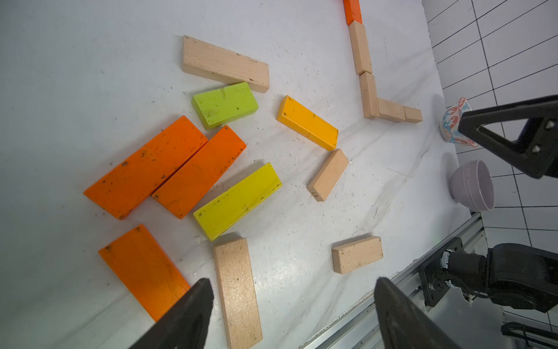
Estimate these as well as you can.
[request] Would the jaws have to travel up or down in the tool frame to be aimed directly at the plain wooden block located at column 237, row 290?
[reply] Down.
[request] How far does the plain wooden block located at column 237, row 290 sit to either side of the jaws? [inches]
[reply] Left: 1.8 in.
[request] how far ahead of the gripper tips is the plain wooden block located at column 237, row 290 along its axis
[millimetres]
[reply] 53 mm.
